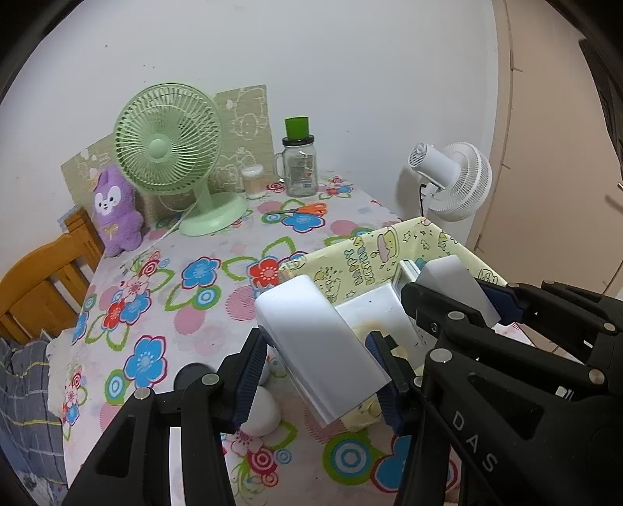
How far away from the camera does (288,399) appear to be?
222 mm

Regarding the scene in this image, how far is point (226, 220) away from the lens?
1.564 feet

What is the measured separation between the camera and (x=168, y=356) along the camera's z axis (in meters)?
0.259

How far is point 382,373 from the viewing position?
0.074 metres

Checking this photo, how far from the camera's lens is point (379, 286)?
30.7 centimetres

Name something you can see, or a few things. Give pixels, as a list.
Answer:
- black disc (191, 375)

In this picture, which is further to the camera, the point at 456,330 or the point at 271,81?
the point at 271,81

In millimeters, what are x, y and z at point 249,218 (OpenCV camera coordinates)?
(-140, -113, 490)

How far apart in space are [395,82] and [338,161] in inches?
13.35

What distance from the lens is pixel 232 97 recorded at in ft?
1.451

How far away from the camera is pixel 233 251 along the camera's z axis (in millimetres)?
409

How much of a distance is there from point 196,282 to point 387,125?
0.708 m

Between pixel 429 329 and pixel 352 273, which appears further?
pixel 352 273

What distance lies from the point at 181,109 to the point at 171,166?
0.099 meters

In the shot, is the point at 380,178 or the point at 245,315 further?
the point at 380,178

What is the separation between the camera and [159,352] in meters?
0.264

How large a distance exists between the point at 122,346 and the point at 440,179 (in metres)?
0.877

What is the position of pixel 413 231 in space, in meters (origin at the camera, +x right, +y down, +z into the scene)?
(0.124, -0.050, 0.278)
